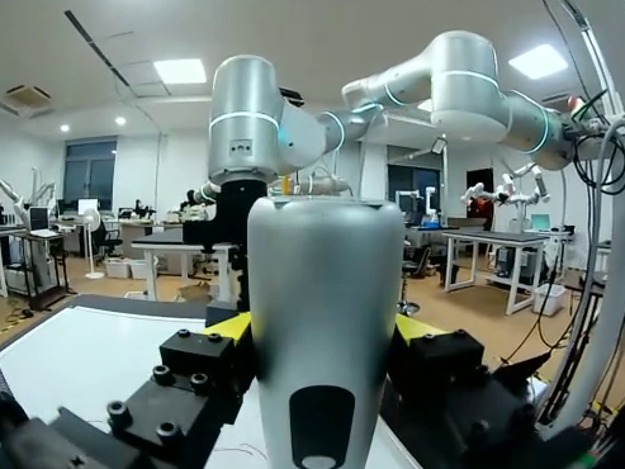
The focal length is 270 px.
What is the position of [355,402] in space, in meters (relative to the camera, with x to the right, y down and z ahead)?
(0.015, 0.062, 0.083)

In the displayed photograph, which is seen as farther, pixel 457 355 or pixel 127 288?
pixel 127 288

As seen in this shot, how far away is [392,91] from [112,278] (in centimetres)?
398.7

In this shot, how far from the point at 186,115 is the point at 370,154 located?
143.26 inches

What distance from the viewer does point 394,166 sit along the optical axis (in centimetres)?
538.1

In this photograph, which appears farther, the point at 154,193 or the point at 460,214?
the point at 460,214

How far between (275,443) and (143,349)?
38.4 cm

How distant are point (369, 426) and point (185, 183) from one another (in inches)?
205.98

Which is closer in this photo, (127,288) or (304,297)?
(304,297)

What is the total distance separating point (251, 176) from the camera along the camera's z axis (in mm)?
327

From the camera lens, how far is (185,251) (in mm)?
1459

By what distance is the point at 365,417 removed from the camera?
8.7 cm

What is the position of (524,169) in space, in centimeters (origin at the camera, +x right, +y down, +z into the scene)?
(248.4, -73.2, 236.0)

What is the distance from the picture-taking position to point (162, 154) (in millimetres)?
4502

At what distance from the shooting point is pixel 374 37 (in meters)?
1.97

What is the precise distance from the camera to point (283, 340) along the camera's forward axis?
8.2 centimetres

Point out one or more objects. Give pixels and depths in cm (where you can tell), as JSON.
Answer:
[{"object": "whiteboard", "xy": [86, 354]}, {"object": "probe", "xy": [323, 366], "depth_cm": 8.0}]

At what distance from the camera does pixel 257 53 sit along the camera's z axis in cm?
231.9
